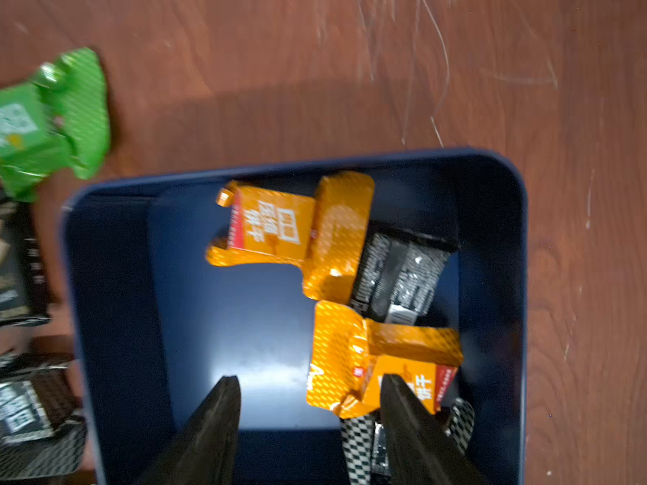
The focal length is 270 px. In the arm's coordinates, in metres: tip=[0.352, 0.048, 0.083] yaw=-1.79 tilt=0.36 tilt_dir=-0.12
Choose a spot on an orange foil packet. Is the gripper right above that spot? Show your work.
Orange foil packet: at (361, 349)
Going straight down, the gripper lands at: (320, 328)
Offset right in the picture ~ 0.021 m
Offset up in the picture ~ -0.009 m
Picture right, in the arm's axes = (cos(yaw), sin(yaw)) = (cos(-1.79), sin(-1.79)) = (-0.217, -0.976)
Picture up, in the arm's axes = (-sin(yaw), cos(yaw)) = (0.976, -0.217)
Move = offset right * picture right + offset up * picture up = 0.021 * (-0.217, -0.976) + (-0.009) * (0.976, -0.217) = (-0.013, -0.019) m
New position = tip + move = (0.352, 0.048) + (-0.013, -0.019) = (0.339, 0.029) m
Length of the move = sqrt((-0.013)**2 + (-0.019)**2) = 0.023 m
Lined up (within 0.02 m)? 0.023 >= 0.02, so no
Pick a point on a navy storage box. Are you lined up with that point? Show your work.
Navy storage box: at (178, 322)
Going straight down, the gripper lands at: (320, 328)
Offset right in the picture ~ -0.091 m
Offset up in the picture ~ -0.007 m (as if seen from straight overhead; perspective puts the point's pixel above the landing spot)
Picture right, in the arm's axes = (cos(yaw), sin(yaw)) = (cos(-1.79), sin(-1.79)) = (-0.217, -0.976)
Picture up, in the arm's axes = (-sin(yaw), cos(yaw)) = (0.976, -0.217)
Move = offset right * picture right + offset up * picture up = -0.091 * (-0.217, -0.976) + (-0.007) * (0.976, -0.217) = (0.013, 0.090) m
New position = tip + move = (0.352, 0.048) + (0.013, 0.090) = (0.365, 0.138) m
Length of the move = sqrt(0.013**2 + 0.090**2) = 0.091 m
Lined up (within 0.02 m)? 0.091 >= 0.02, so no
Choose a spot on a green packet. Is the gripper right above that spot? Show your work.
Green packet: at (38, 125)
Going straight down, the gripper lands at: (320, 328)
Offset right in the picture ~ -0.157 m
Offset up in the picture ~ 0.102 m
Picture right, in the arm's axes = (cos(yaw), sin(yaw)) = (cos(-1.79), sin(-1.79)) = (-0.217, -0.976)
Picture up, in the arm's axes = (-sin(yaw), cos(yaw)) = (0.976, -0.217)
Move = offset right * picture right + offset up * picture up = -0.157 * (-0.217, -0.976) + 0.102 * (0.976, -0.217) = (0.134, 0.131) m
New position = tip + move = (0.352, 0.048) + (0.134, 0.131) = (0.486, 0.179) m
Length of the move = sqrt(0.134**2 + 0.131**2) = 0.187 m
Lined up (within 0.02 m)? 0.187 >= 0.02, so no
